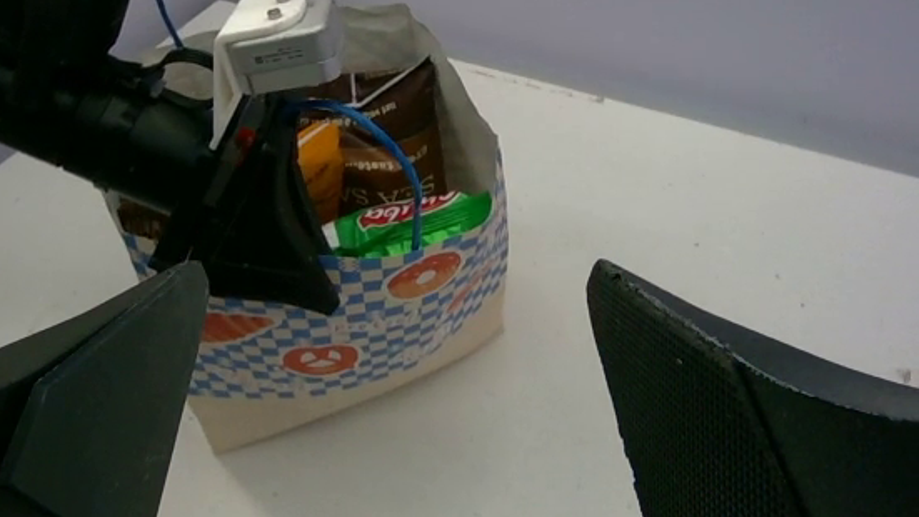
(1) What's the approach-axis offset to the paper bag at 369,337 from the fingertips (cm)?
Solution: 11
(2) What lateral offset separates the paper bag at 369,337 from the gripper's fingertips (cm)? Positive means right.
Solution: -2
